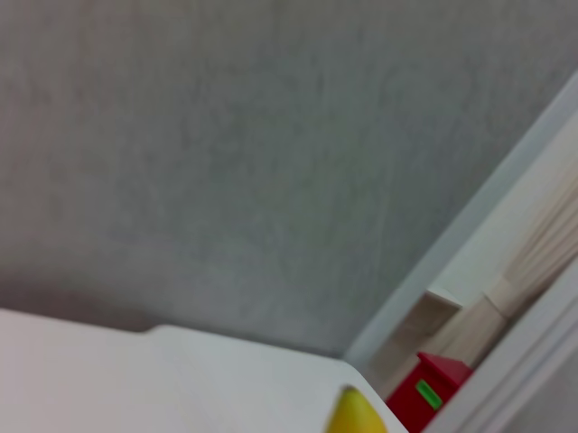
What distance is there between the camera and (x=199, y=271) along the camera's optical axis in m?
0.578

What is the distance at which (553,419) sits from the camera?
1077 mm

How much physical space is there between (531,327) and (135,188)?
942 mm

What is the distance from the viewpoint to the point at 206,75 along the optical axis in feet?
1.498

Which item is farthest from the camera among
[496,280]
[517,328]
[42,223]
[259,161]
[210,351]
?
[496,280]

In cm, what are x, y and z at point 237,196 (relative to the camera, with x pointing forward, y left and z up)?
(54.4, 4.4, 2.3)

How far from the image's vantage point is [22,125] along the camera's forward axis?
407mm

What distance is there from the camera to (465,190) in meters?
0.717

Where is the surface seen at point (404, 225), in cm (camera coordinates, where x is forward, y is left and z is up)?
(69.7, -15.3, -0.9)

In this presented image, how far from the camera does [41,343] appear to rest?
0.436 metres

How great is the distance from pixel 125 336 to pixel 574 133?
1.337 m

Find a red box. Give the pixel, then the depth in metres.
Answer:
(424, 390), 1.270 metres

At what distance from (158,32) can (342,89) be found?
0.190m

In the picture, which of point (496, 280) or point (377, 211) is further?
point (496, 280)

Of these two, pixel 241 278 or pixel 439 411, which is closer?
pixel 241 278

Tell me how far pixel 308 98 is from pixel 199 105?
109 millimetres

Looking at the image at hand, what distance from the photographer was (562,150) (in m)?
1.469

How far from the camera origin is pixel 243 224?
0.569 m
